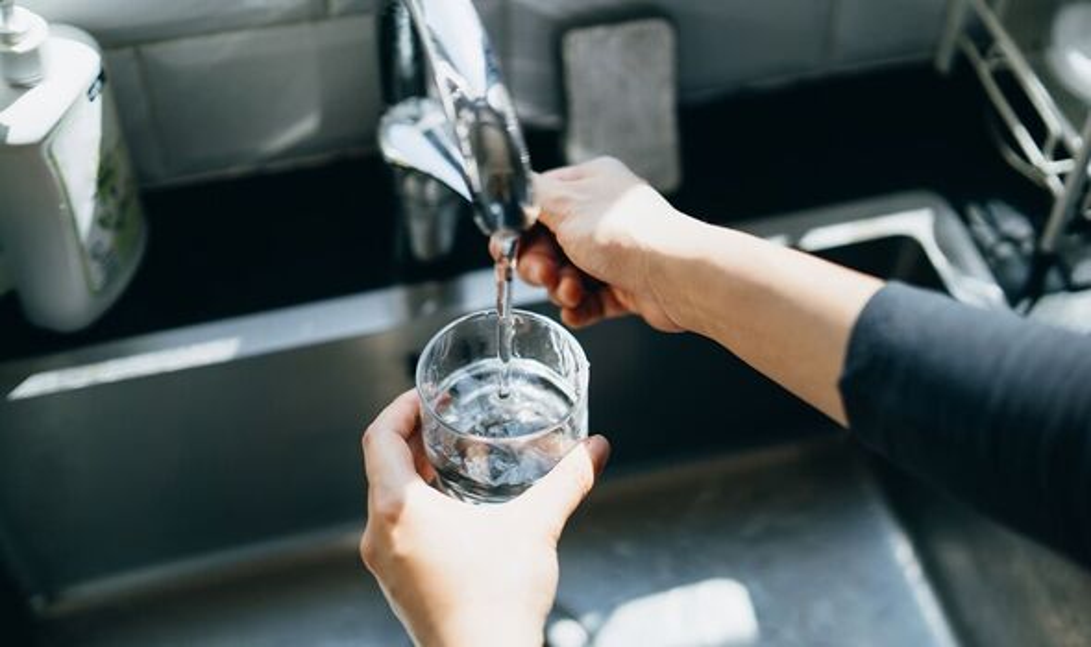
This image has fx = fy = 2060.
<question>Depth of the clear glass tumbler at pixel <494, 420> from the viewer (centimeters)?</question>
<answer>That's 94.3 centimeters.</answer>
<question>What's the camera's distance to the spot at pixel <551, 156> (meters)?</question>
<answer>Roughly 1.139 meters from the viewpoint.</answer>
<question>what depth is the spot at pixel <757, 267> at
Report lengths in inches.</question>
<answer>Close to 35.2 inches.</answer>
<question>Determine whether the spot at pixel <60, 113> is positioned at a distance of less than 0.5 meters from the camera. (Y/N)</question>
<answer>N</answer>
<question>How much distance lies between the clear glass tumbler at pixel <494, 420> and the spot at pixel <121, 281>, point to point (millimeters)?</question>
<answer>About 235 millimeters apart.</answer>
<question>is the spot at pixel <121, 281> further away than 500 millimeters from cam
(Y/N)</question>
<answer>Y</answer>
